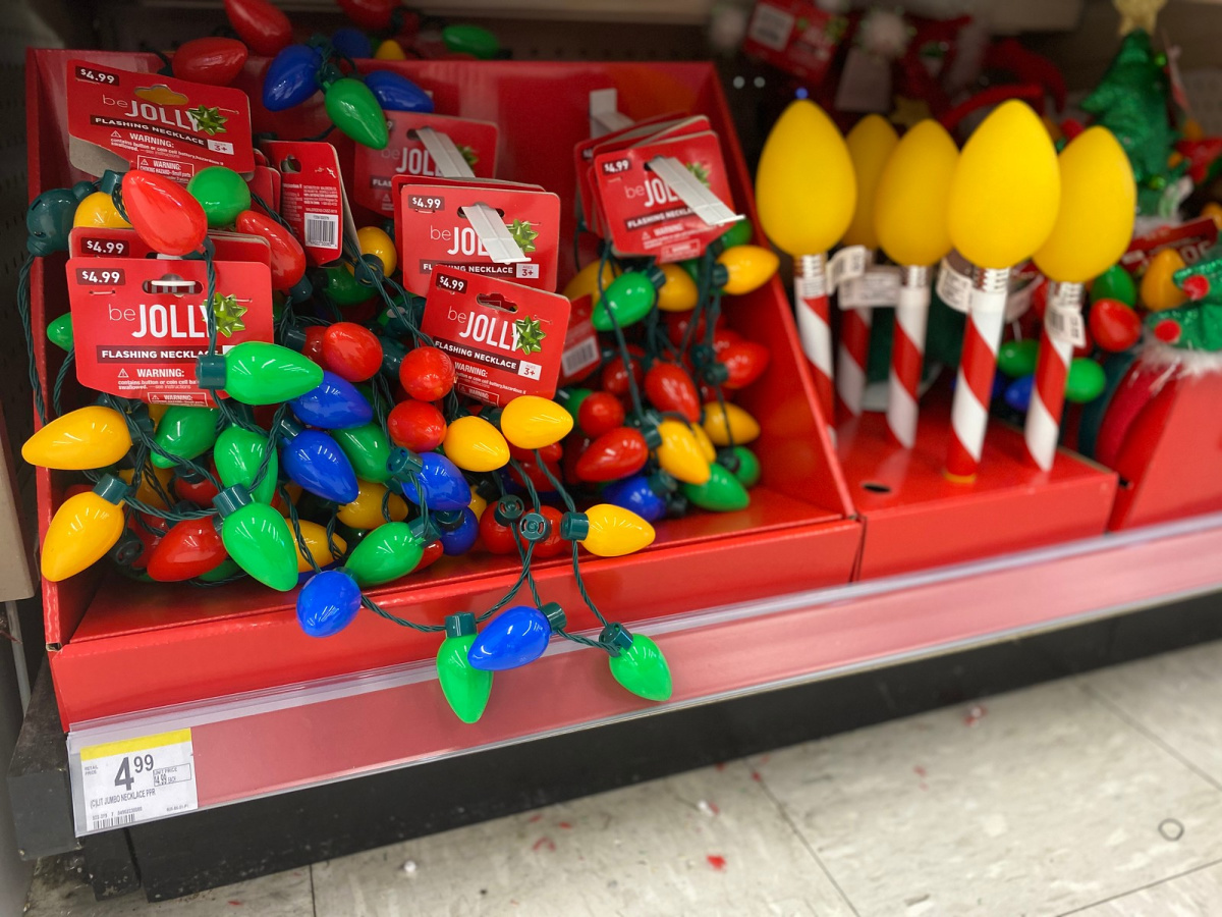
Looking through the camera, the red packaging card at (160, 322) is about 56.8 cm away.
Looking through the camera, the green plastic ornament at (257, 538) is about 56.6 cm away.
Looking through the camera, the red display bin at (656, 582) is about 66.0 cm away.
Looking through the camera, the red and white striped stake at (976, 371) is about 76.1 cm away.
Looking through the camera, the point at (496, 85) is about 72.7 cm away.
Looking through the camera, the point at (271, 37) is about 66.5 cm away.
